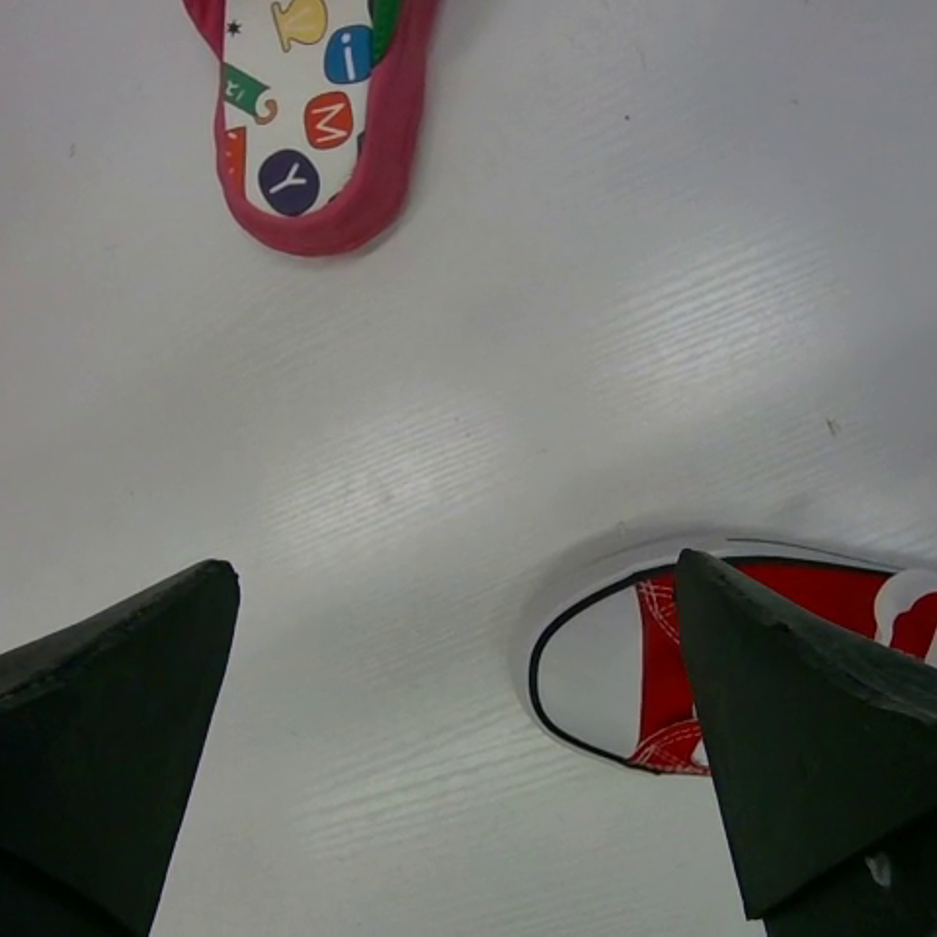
Once the picture is given a quarter turn to the left, is the red sneaker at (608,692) positioned lower or higher than the flip-flop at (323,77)? higher
Suppose a toss meant for the flip-flop hit the red sneaker instead. Did it go wide to the right or left of the target, as seen by the camera? right
Suppose the image is a map with north at the top. Is the flip-flop north of the red sneaker? yes
